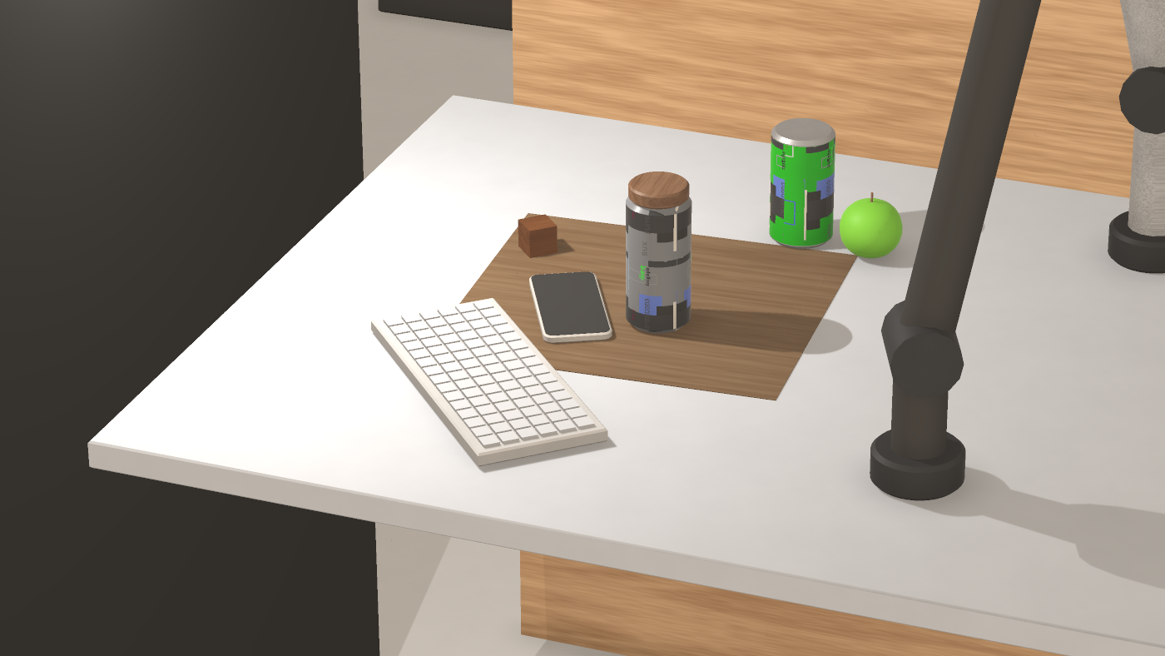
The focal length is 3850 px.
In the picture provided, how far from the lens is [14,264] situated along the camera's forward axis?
3679 mm

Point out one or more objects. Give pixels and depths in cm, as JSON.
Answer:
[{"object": "phone", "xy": [570, 307], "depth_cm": 384.5}, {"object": "jar", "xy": [658, 252], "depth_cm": 376.5}]

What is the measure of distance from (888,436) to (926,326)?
0.473 feet

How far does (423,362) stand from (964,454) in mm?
547

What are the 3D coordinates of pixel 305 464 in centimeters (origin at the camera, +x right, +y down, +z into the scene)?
(-25.7, 12.6, 357.8)

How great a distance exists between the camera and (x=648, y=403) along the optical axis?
3682 millimetres

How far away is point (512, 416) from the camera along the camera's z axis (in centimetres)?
362.1

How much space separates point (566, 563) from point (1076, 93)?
0.957m

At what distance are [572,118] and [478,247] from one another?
344 millimetres

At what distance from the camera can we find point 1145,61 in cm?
384.6

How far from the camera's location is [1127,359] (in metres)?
3.758

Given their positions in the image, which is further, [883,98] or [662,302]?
[883,98]

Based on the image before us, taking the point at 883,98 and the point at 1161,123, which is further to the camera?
the point at 883,98

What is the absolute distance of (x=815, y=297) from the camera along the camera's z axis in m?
3.881

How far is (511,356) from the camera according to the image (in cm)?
373.1

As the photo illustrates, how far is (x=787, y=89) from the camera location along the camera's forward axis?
4.421m

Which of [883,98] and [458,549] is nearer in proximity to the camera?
[883,98]

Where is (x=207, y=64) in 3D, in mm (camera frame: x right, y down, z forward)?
(-390, -274, 4009)
